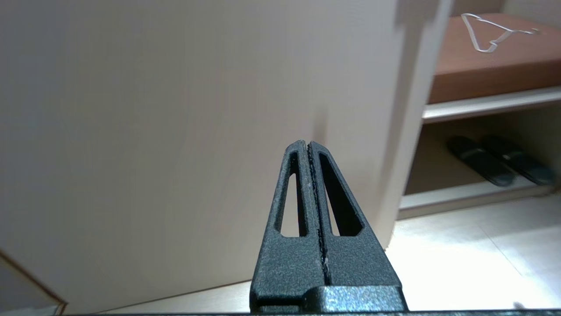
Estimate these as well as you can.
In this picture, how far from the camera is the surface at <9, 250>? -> 619 mm.
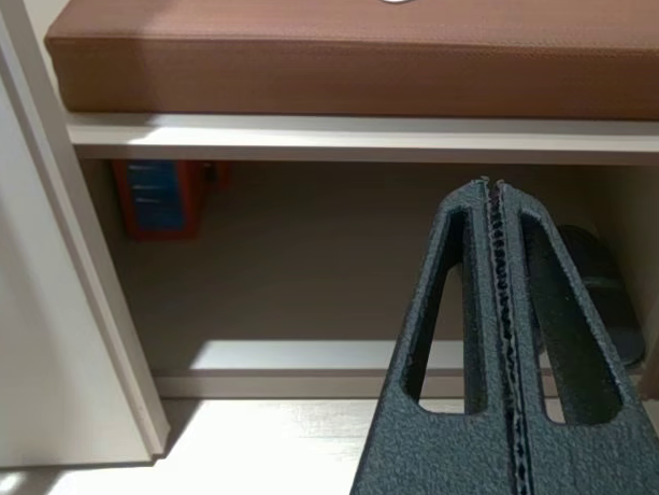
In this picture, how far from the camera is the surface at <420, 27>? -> 692 mm.
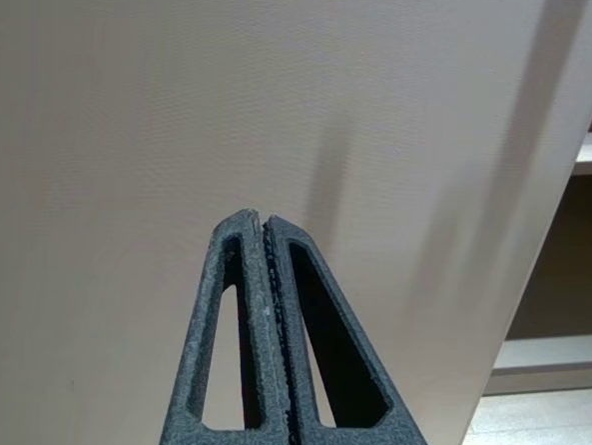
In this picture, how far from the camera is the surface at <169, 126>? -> 508 mm.
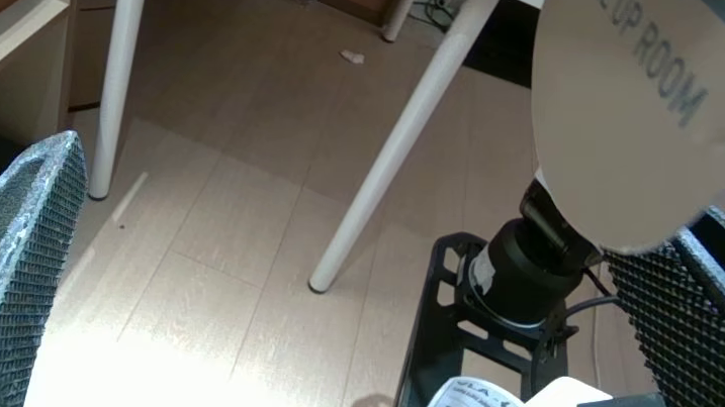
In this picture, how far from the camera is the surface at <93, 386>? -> 972 mm.
